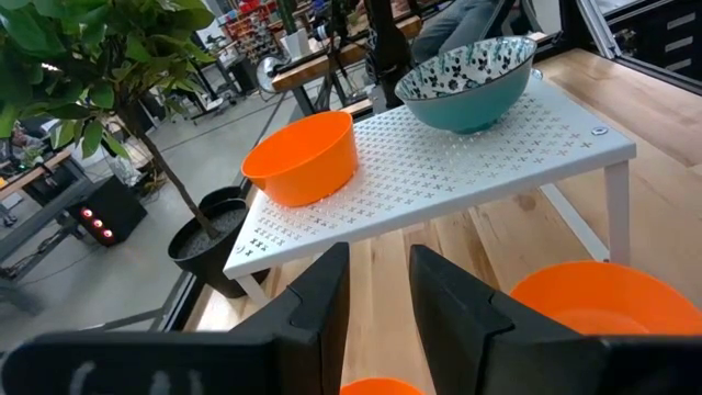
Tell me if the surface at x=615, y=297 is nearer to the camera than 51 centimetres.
yes
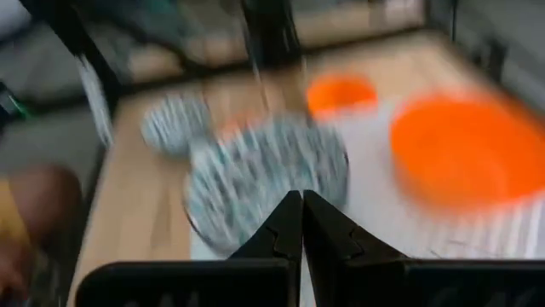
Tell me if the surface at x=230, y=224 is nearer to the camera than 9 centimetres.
no
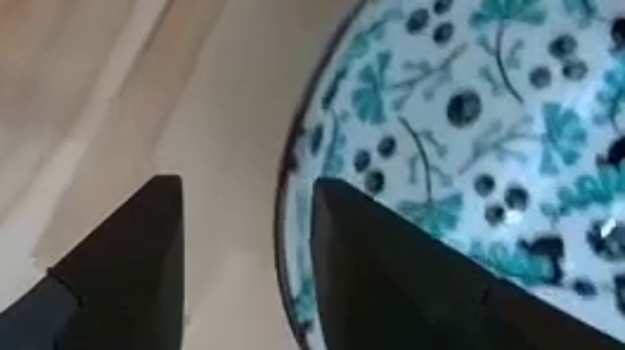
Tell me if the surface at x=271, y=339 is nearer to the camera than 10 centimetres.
no
